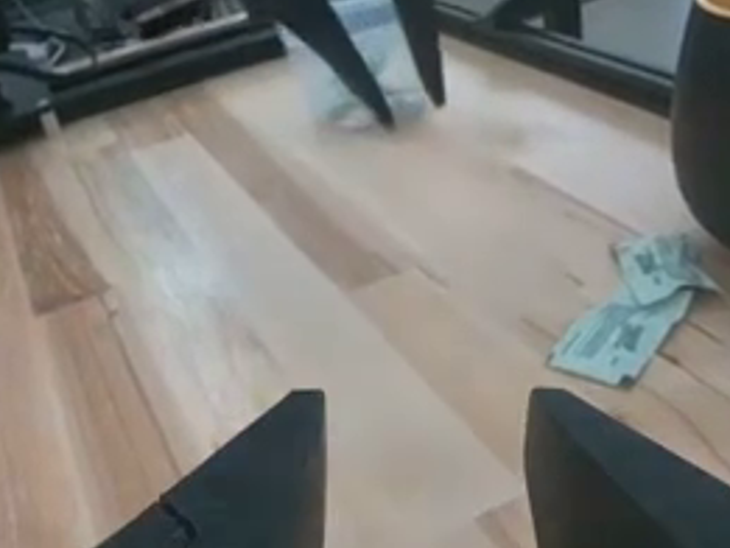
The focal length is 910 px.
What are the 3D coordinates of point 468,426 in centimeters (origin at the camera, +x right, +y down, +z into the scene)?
(3.6, 5.4, 32.5)

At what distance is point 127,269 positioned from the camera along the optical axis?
1.559 feet

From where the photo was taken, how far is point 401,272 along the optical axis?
0.424 meters

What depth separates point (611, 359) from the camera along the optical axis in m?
0.342

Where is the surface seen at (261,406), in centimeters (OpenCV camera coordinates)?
(-4.1, 5.2, 35.6)

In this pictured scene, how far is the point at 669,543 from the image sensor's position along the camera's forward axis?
0.070 meters

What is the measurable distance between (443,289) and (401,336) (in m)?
0.038

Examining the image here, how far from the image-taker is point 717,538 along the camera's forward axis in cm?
6.9

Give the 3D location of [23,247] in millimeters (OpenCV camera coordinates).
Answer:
(-199, -16, 522)

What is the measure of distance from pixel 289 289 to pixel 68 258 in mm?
146

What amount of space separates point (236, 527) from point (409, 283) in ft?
1.138

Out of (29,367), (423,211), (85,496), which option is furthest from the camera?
(423,211)

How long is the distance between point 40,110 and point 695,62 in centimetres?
50.4

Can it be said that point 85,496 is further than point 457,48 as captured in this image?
No

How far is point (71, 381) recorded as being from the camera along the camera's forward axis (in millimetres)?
393

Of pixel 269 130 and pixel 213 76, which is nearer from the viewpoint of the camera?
pixel 269 130

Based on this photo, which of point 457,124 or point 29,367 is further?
point 457,124

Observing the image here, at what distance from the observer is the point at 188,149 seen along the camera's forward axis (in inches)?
24.00

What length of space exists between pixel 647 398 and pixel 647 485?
0.255 m

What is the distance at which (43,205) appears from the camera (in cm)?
57.1

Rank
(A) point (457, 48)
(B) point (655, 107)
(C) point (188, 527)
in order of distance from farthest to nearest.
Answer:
(A) point (457, 48)
(B) point (655, 107)
(C) point (188, 527)

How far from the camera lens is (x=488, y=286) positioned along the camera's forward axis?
1.318ft

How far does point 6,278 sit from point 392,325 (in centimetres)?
23.2
